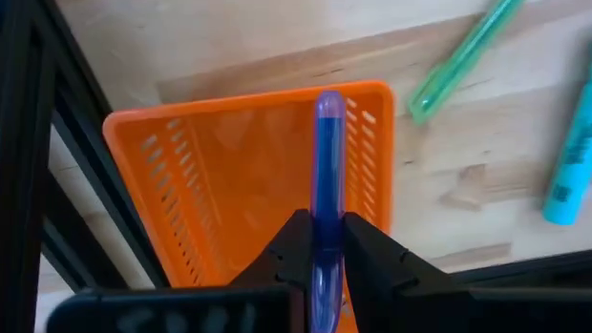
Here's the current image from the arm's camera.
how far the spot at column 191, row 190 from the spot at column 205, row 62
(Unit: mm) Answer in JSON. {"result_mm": 68}
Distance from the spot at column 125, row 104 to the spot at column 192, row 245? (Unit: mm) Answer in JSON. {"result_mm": 85}
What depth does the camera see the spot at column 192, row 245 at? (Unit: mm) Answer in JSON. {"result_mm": 166}
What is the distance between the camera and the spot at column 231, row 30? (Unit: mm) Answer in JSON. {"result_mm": 153}
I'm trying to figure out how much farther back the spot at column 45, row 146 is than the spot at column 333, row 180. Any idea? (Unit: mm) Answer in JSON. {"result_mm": 26}
